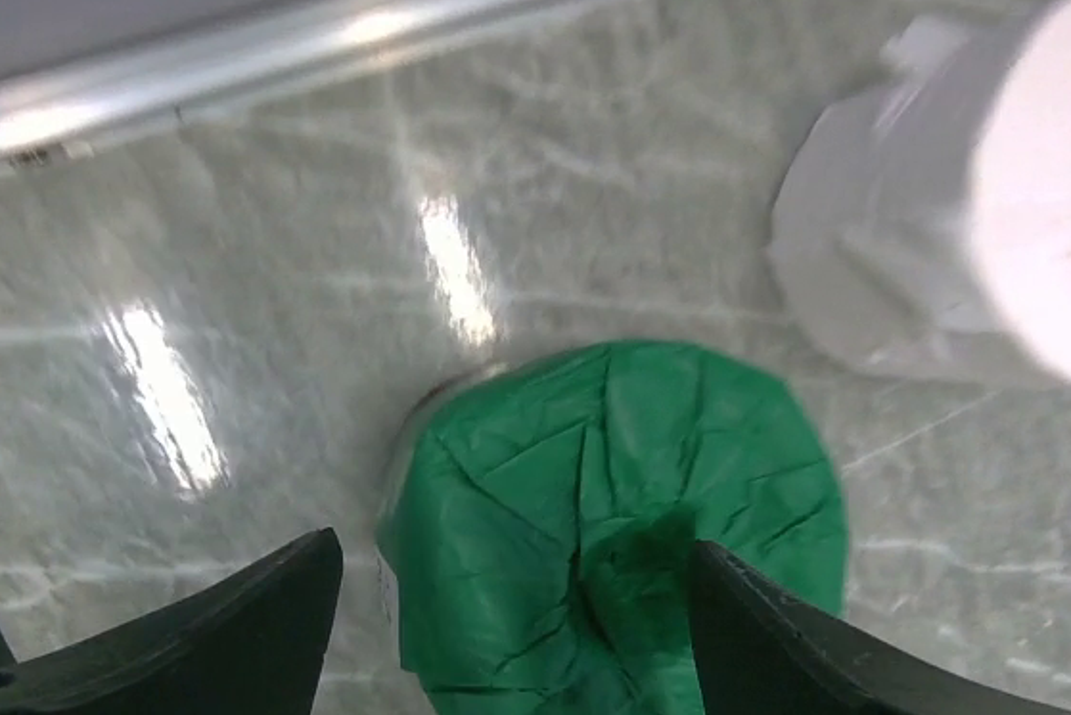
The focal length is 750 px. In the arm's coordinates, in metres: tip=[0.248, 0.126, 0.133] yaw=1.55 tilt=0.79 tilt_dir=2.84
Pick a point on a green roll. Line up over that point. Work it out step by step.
Green roll: at (556, 487)
Going straight down, the gripper lands at: (510, 552)
Gap right in the image: about 0.007 m
Gap up in the image: about 0.013 m
Image right, in the arm's axes = (cos(yaw), sin(yaw)) = (cos(1.55), sin(1.55)) = (0.021, 1.000)
Image up, in the arm's axes = (-sin(yaw), cos(yaw)) = (-1.000, 0.021)
Move = gap right * image right + gap up * image up = 0.007 * (0.021, 1.000) + 0.013 * (-1.000, 0.021) = (-0.013, 0.007) m
Target = tip + move = (0.248, 0.126) + (-0.013, 0.007) = (0.235, 0.133) m
Length of the move = sqrt((-0.013)^2 + 0.007^2) = 0.015 m
Lined up already (within 0.02 m)? 0.015 < 0.02, so yes
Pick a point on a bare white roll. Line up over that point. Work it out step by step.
Bare white roll: at (966, 213)
Going straight down, the gripper lands at: (510, 552)
Gap right in the image: about 0.123 m
Gap up in the image: about 0.077 m
Image right, in the arm's axes = (cos(yaw), sin(yaw)) = (cos(1.55), sin(1.55)) = (0.021, 1.000)
Image up, in the arm's axes = (-sin(yaw), cos(yaw)) = (-1.000, 0.021)
Move = gap right * image right + gap up * image up = 0.123 * (0.021, 1.000) + 0.077 * (-1.000, 0.021) = (-0.074, 0.125) m
Target = tip + move = (0.248, 0.126) + (-0.074, 0.125) = (0.174, 0.251) m
Length of the move = sqrt((-0.074)^2 + 0.125^2) = 0.145 m
Lined up already (within 0.02 m)? 0.145 >= 0.02, so no
